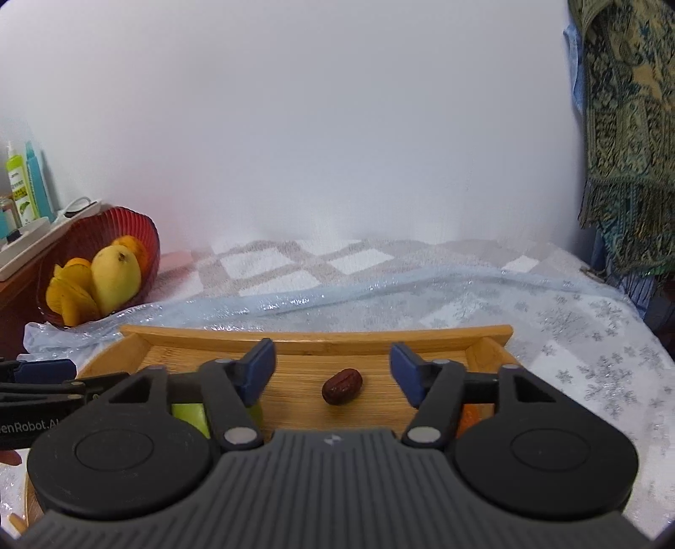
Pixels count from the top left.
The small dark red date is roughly 3.2 centimeters across.
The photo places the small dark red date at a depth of 20.9 centimeters.
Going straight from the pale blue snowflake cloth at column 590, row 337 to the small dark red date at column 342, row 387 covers 26.8 centimeters.
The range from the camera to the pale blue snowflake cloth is 24.6 centimeters.
